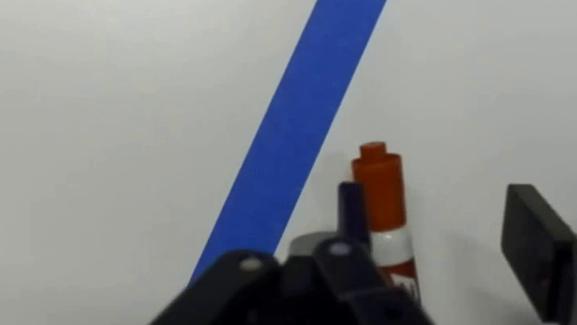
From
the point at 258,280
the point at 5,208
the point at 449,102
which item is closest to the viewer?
the point at 258,280

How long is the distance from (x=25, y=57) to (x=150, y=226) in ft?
0.227

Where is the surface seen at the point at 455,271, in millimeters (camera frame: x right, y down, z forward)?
(65, 42, 225)

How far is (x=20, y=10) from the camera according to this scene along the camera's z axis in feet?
0.652

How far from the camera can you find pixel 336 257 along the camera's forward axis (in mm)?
122

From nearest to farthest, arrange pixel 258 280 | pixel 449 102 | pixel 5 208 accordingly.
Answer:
pixel 258 280 → pixel 5 208 → pixel 449 102

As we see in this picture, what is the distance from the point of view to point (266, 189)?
212 mm

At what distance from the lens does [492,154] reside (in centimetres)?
22.5

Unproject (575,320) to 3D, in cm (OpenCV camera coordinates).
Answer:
(5.5, 3.1, 11.0)

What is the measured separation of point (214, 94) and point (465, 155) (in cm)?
9.8

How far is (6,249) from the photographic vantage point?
201 millimetres

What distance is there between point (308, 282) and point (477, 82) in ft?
0.441

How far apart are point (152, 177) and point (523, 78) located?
14.6 centimetres

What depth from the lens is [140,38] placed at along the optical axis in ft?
0.670

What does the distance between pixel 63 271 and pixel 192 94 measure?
0.074m

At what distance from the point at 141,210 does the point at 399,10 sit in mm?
119

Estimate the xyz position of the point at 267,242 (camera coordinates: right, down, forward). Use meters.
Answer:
(-0.007, 0.029, 0.213)

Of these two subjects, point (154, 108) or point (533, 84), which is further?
point (533, 84)

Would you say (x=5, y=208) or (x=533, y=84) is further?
(x=533, y=84)

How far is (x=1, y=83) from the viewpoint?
199 millimetres

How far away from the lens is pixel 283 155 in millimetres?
213

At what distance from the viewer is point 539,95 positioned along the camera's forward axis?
227 mm

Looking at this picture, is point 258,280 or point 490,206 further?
point 490,206
